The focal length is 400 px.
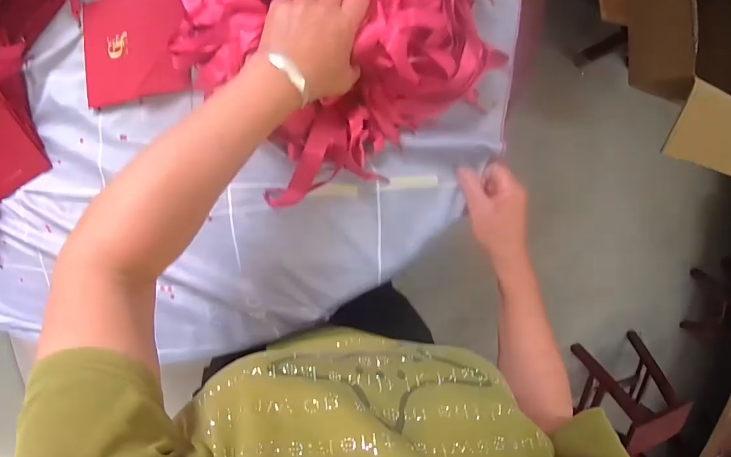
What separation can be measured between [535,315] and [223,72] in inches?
15.54

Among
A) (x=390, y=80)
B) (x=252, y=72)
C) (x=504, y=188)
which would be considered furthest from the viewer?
(x=504, y=188)

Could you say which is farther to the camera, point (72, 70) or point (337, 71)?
point (72, 70)

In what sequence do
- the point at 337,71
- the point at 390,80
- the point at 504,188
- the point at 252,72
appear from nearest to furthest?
the point at 252,72 → the point at 337,71 → the point at 390,80 → the point at 504,188

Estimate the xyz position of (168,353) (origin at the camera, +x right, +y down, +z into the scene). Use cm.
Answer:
(-24.4, 17.0, 45.6)

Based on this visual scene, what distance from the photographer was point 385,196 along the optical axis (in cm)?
42.7

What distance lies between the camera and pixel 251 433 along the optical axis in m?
0.205

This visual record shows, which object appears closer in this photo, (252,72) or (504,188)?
(252,72)

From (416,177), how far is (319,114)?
12.4 cm

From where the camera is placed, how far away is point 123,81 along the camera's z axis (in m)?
0.376

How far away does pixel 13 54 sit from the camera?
1.062 feet

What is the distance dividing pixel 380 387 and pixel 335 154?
227 millimetres

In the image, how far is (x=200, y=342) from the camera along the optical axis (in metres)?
0.456

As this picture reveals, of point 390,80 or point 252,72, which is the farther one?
point 390,80

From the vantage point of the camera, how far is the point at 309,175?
38.7 cm

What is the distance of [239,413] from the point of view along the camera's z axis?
215mm

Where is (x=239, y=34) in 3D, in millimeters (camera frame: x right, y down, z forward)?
(-111, -176, 320)

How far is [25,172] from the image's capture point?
392 millimetres

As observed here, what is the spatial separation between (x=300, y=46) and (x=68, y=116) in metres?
0.327

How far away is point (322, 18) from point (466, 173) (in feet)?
0.745

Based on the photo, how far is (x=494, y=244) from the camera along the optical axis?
0.408 metres

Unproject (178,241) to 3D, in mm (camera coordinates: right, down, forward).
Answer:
(-132, 12, 263)

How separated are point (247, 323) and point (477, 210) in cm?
29.1
